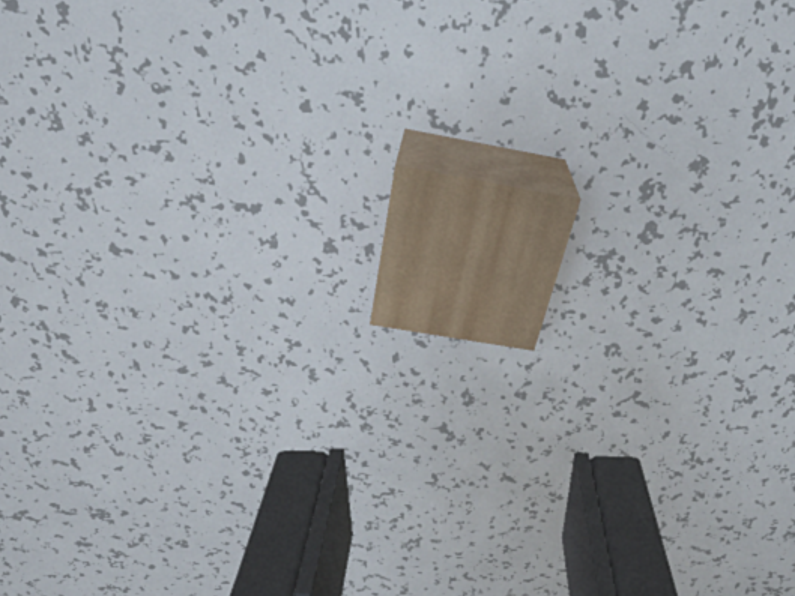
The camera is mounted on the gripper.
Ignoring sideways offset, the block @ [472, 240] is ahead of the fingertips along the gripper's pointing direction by 7 cm.
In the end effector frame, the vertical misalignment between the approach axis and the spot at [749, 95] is 4 cm up.
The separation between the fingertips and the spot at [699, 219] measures 12 cm.
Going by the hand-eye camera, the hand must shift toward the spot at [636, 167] up.
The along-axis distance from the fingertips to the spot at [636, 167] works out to 10 cm.
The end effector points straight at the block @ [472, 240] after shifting 0 cm to the right and 1 cm up.
